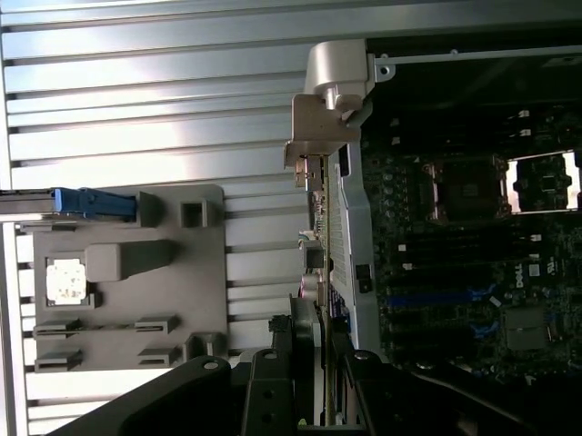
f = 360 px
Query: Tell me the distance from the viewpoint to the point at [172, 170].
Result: 41.5 cm
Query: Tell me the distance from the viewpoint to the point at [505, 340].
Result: 39.6 cm
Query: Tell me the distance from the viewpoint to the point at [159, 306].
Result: 40.7 cm
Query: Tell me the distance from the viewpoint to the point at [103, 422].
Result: 7.5 cm
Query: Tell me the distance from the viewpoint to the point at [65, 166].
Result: 41.6 cm
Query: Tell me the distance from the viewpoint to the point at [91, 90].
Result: 41.7 cm
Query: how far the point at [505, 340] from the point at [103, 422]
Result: 43.5 cm
